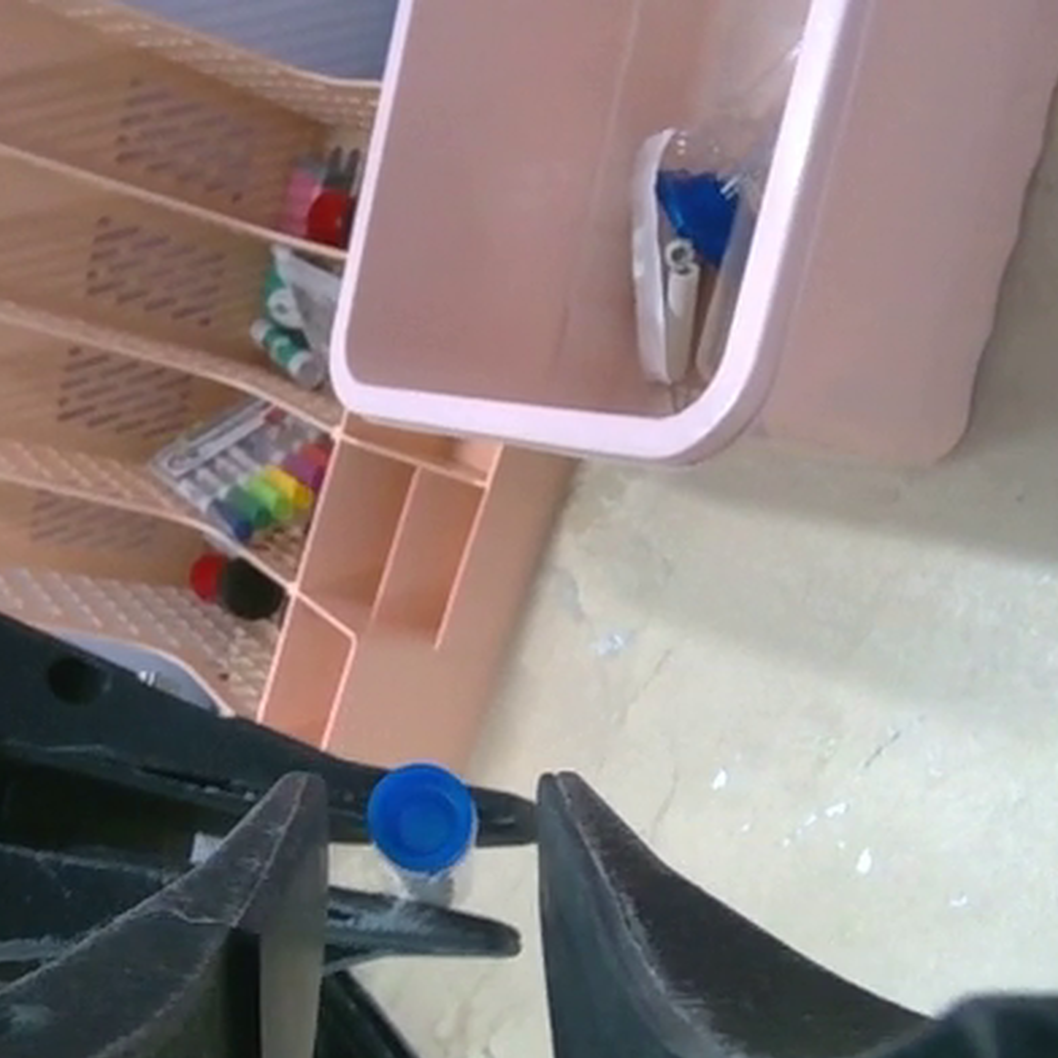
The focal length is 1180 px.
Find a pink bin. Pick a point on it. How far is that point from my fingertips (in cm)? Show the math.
Where the fingertips would meet: pixel (431, 788), depth: about 15.0 cm
Pink bin: pixel (529, 87), depth: about 47.0 cm
Forward = object depth - fingertip depth = 47.0 - 15.0 = 32.0 cm
Right of the fingertips: about 3.6 cm
Down from the fingertips: about -24.8 cm
Distance = sqrt(forward^2 + right^2 + down^2) = sqrt(32.0^2 + 3.6^2 + (-24.8)^2) = 40.6 cm
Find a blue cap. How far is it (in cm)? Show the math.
Location: (418, 810)
Opposite edges: (422, 764), (422, 872)
Span in the image = 872 - 764 = 108 px
Real span: about 1.3 cm
Depth = focal length * real span / span in the image = 1180 * 1.3 / 108 = 14.2 cm
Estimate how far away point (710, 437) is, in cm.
30.7
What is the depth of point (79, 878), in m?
0.182
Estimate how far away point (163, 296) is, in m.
0.736
